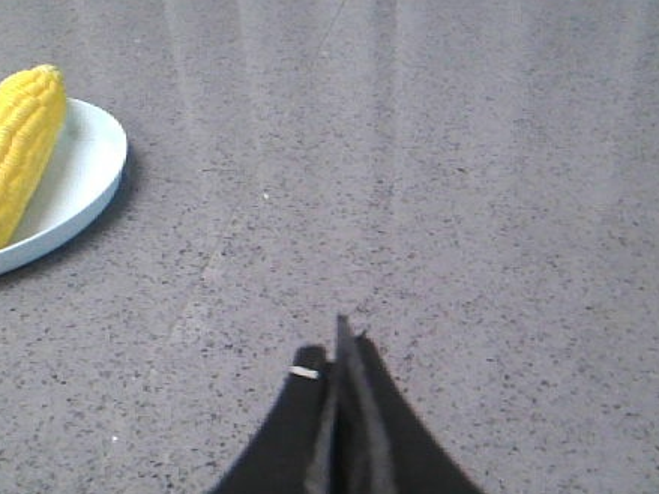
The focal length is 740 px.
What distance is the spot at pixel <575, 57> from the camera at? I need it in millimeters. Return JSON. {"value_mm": 555}
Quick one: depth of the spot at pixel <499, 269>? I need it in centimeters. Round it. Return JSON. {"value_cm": 37}
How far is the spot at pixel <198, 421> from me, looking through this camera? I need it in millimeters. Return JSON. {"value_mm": 303}
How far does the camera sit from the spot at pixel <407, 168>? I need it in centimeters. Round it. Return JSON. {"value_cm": 44}
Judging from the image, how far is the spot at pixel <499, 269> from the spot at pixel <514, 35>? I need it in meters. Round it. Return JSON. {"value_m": 0.30}
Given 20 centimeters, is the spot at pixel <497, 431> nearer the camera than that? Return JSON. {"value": false}
